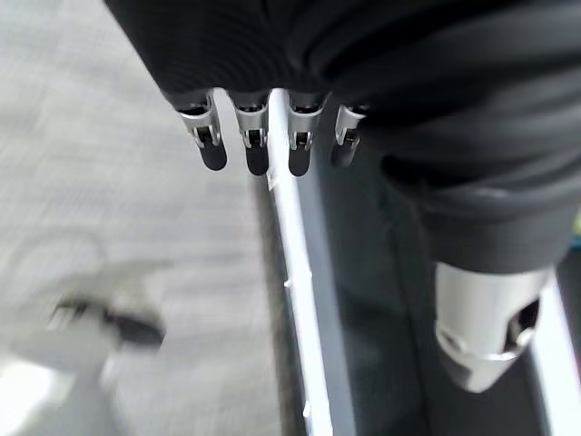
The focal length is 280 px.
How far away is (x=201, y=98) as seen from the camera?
0.326 ft

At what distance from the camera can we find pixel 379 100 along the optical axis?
2.39 inches

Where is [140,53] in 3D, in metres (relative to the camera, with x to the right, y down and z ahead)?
(-0.042, -0.049, 0.076)

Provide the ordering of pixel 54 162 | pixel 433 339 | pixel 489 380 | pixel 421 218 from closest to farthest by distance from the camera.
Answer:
pixel 421 218 < pixel 489 380 < pixel 54 162 < pixel 433 339

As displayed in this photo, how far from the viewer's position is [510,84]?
45mm

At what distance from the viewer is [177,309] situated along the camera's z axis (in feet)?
1.997

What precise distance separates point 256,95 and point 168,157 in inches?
24.70

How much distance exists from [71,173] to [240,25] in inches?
26.35

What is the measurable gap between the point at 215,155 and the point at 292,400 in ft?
2.262

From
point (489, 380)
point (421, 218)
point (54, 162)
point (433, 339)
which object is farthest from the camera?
point (433, 339)

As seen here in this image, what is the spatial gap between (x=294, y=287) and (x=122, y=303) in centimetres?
34.1

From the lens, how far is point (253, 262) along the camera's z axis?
712 mm

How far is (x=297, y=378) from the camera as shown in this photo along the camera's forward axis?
695 millimetres

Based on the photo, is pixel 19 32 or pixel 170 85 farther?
pixel 19 32

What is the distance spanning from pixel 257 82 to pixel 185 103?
3.7 centimetres

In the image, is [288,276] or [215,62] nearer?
[215,62]

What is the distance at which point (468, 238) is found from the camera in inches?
2.15

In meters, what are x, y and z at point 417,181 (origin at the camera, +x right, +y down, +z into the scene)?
(0.026, -0.011, 0.060)

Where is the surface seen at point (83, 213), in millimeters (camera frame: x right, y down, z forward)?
(-417, -44, 563)

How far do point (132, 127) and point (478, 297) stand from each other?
0.747 metres

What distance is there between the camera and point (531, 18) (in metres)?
0.038

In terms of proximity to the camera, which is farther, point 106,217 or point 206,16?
point 106,217

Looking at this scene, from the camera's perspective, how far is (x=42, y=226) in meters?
0.530
